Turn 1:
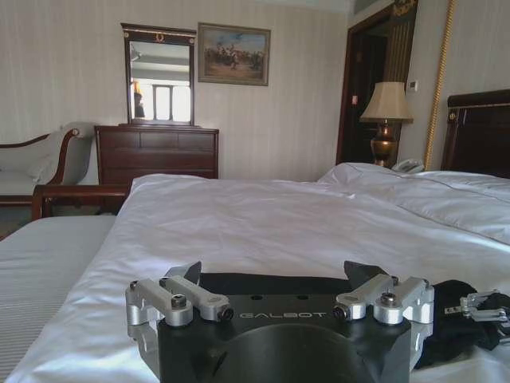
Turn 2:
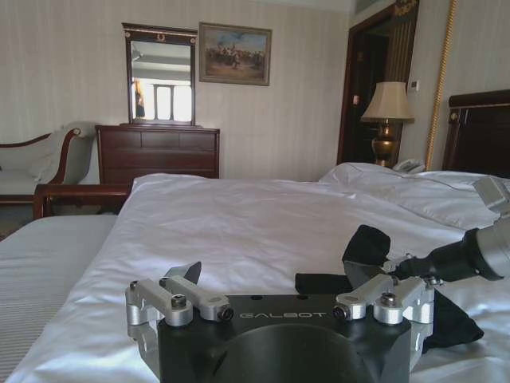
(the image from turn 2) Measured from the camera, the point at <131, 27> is 3.11 m away.
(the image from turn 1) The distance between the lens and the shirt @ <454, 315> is 0.48 m.
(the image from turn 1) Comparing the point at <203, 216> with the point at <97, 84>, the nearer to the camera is the point at <203, 216>.
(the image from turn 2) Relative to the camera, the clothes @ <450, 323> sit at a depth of 0.46 m.
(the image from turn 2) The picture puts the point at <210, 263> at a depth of 0.67 m.
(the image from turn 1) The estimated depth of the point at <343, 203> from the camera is 1.24 m.
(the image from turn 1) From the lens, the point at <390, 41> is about 2.91 m away.
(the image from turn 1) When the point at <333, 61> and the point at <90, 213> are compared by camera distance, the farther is the point at <333, 61>.
